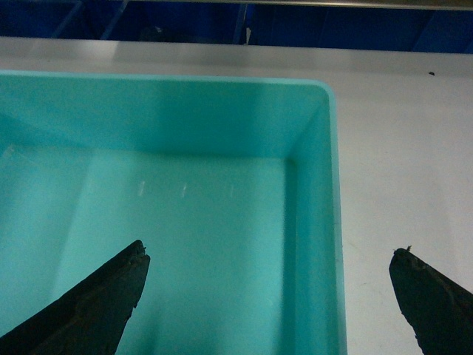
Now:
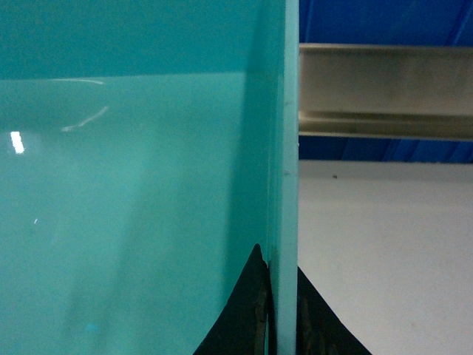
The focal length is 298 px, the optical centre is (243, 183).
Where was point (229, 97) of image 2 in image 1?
out of view
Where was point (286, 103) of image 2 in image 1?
moved
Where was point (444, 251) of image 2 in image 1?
out of view
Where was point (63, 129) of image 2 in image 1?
out of view
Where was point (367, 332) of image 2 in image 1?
[461, 249]
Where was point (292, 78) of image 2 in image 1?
moved
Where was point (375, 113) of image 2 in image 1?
out of view
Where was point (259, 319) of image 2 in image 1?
on the gripper
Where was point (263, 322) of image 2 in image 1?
on the gripper
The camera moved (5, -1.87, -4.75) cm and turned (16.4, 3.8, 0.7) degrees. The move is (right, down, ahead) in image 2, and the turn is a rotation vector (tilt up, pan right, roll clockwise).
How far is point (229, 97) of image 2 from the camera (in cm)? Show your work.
Same point in image 1: out of view, so can't triangulate
Depth ≈ 19.3 cm
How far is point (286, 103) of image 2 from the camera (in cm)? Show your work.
Same point in image 1: it moved, so can't triangulate
Depth ≈ 7.7 cm
